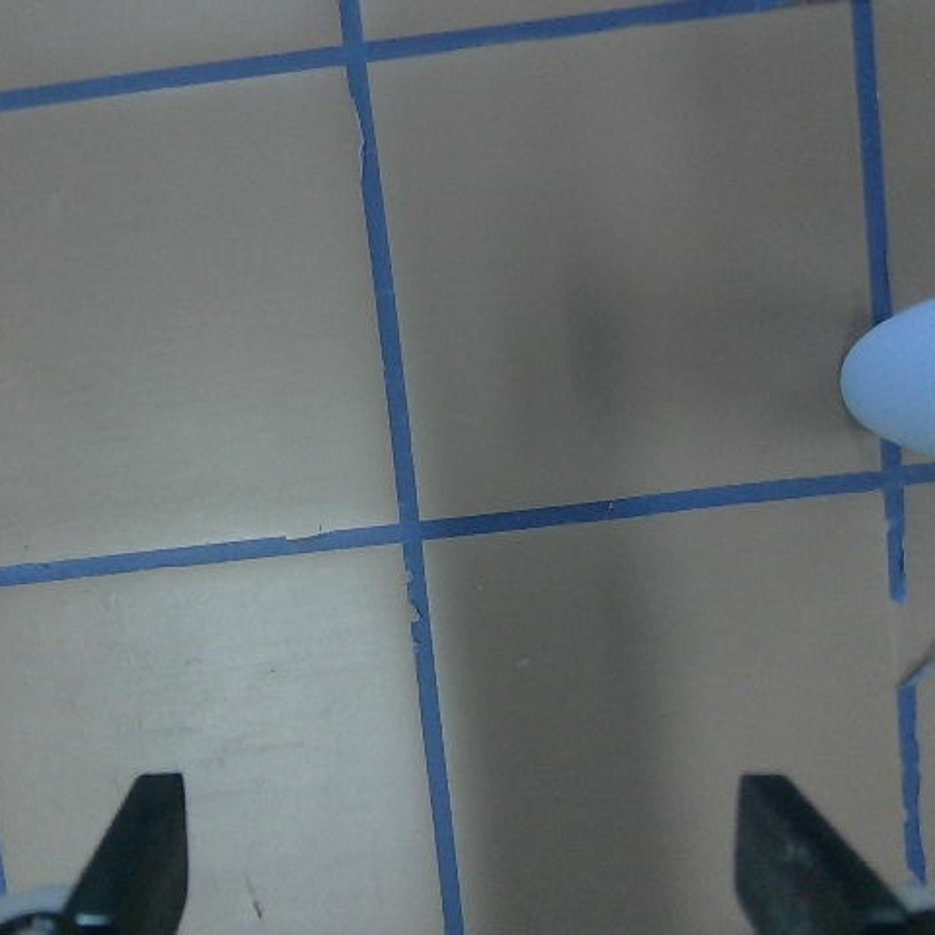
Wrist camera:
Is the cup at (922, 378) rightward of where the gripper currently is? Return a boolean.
True
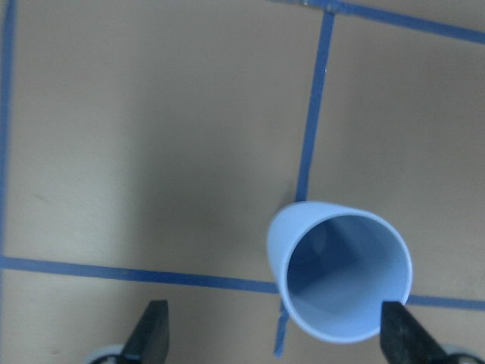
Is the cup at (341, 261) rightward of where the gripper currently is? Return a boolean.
True
